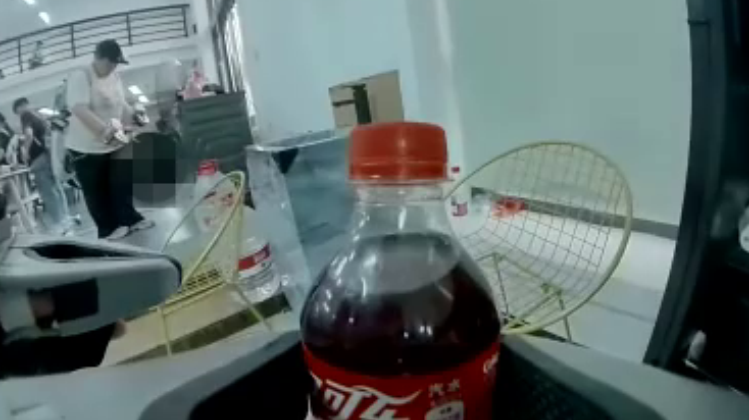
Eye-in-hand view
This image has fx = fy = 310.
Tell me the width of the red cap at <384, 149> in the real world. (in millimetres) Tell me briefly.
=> Just about 17 mm.
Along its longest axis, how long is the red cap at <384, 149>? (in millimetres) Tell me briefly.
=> Somewhere around 30 mm.
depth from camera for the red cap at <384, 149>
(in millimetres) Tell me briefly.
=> It's roughly 93 mm from the lens.
